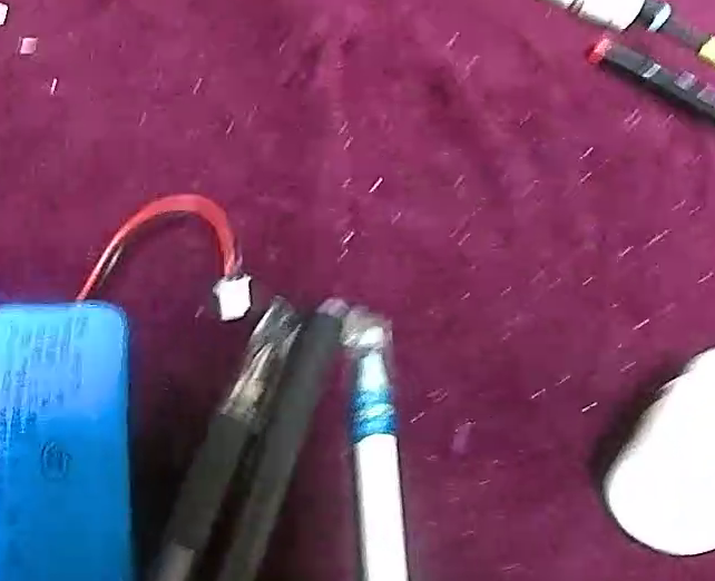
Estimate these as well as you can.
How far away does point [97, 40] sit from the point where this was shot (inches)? 8.6 inches
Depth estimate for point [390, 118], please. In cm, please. 22.8 centimetres
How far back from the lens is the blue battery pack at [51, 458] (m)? 0.123 metres
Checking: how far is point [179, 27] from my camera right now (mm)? 232 millimetres
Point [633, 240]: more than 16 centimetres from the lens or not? yes
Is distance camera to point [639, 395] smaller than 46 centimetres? yes
